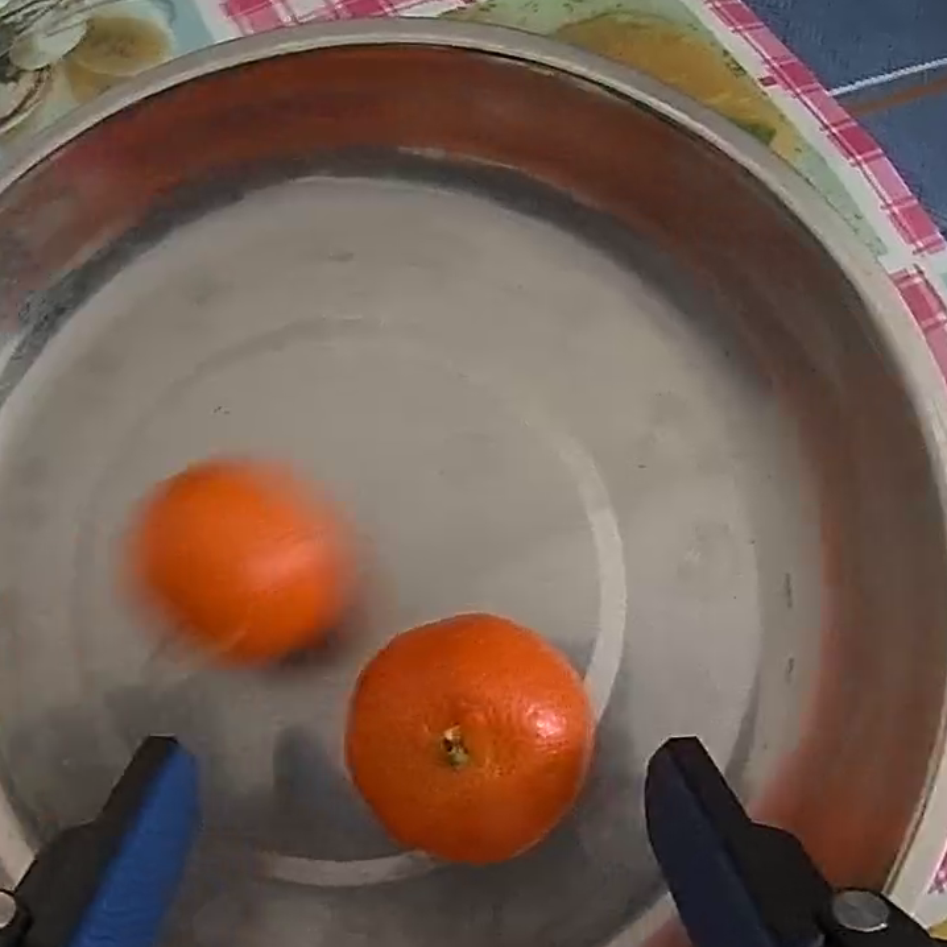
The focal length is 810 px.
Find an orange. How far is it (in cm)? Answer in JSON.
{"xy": [467, 722], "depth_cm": 11.6}
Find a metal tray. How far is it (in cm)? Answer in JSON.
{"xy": [606, 389], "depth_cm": 15.9}
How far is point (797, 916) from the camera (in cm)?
7.1
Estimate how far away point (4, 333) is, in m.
0.167
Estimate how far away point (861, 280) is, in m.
0.125
